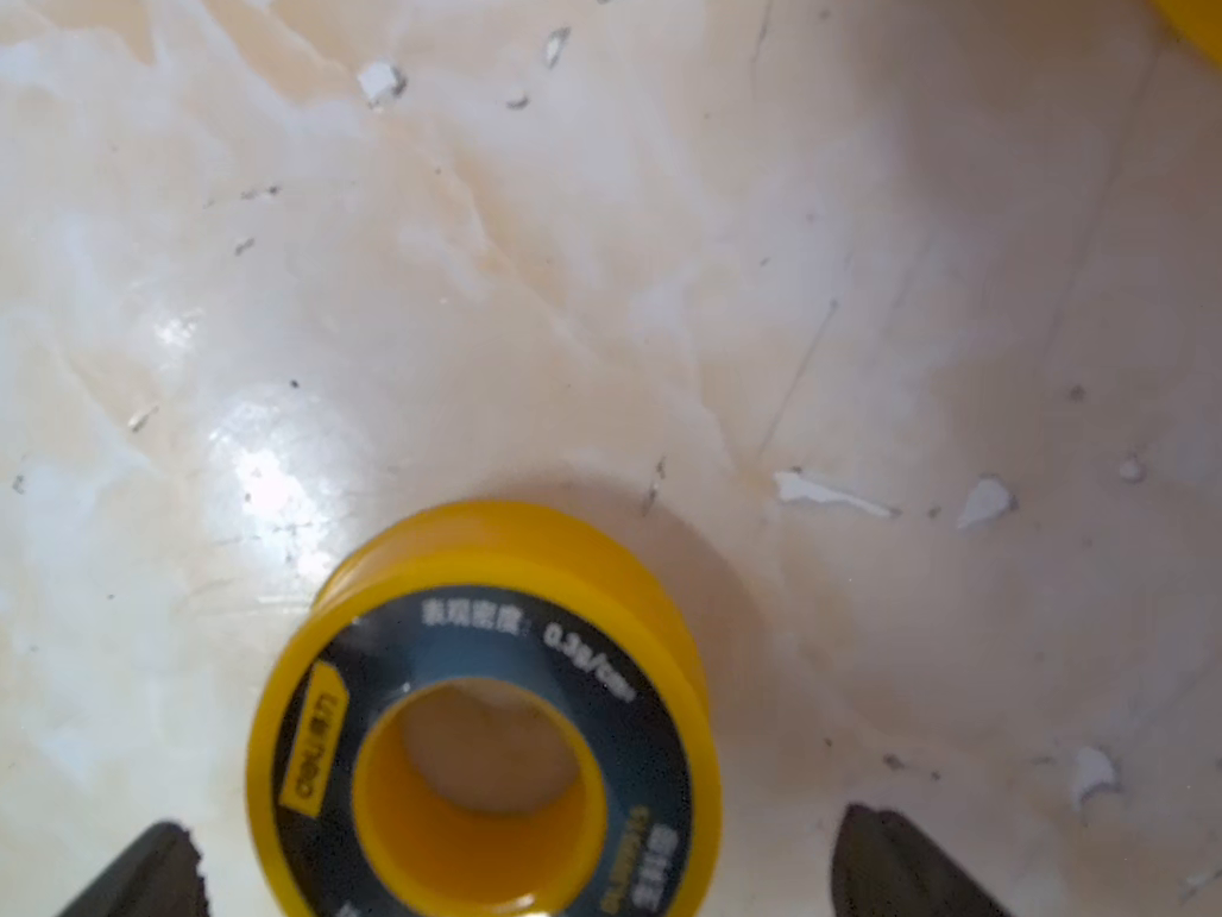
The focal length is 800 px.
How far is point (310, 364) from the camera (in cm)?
10.4
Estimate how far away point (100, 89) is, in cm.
10.2
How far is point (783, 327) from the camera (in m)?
0.10
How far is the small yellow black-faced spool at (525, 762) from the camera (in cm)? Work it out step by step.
Actual size ≈ 5.3 cm
Edges: (247, 805), (709, 734)
Size in the image = √((709 - 247)² + (805 - 734)²) = 467 px
Distance = focal length × actual size / size in the image = 800 × 5.3 / 467 = 9.1 cm
